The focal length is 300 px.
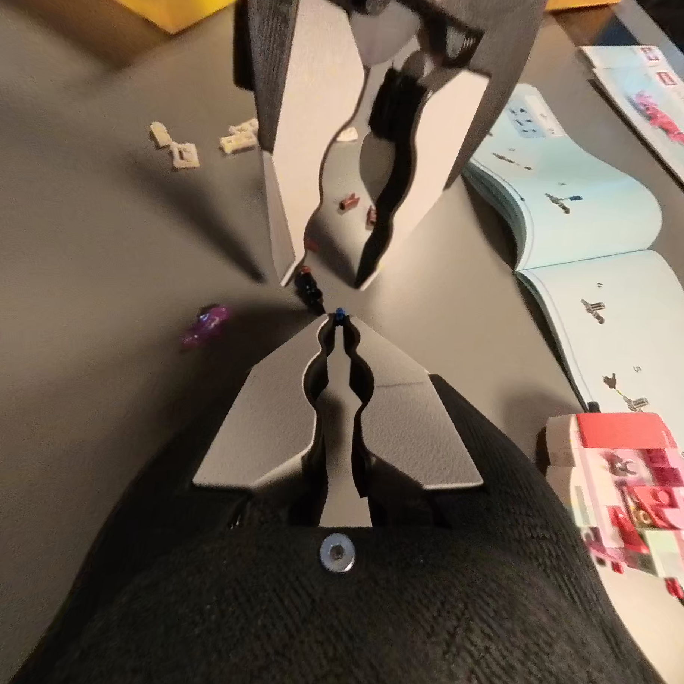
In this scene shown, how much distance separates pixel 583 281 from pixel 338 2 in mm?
212

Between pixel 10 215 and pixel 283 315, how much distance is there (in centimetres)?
15.2

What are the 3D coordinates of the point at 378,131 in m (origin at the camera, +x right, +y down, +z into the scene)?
(0.017, -0.096, 0.138)

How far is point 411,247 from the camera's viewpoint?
198 millimetres

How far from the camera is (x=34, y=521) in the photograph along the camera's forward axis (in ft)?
0.38

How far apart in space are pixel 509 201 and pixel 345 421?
18.0 cm

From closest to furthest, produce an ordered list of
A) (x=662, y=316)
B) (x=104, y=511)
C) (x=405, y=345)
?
(x=104, y=511), (x=405, y=345), (x=662, y=316)

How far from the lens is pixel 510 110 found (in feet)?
0.89

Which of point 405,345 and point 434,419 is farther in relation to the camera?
point 405,345

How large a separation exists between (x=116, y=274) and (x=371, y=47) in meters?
0.15

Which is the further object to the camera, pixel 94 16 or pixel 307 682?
pixel 94 16

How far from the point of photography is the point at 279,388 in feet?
0.30

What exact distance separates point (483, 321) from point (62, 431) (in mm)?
222

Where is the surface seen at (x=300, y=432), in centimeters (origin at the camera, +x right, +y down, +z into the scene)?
(-1.1, 2.3, 7.6)

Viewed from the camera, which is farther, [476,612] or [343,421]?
[343,421]

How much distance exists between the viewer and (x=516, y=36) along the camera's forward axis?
105mm

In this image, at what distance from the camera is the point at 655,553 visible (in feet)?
0.40

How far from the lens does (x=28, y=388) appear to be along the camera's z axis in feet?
0.43

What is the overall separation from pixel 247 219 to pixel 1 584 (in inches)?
7.54

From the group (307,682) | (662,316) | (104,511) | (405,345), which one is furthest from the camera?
(662,316)

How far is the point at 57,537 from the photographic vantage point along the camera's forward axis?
0.380ft

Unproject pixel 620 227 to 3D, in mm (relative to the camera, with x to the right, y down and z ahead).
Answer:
(199, -82, 217)

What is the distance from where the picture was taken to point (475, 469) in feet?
0.22
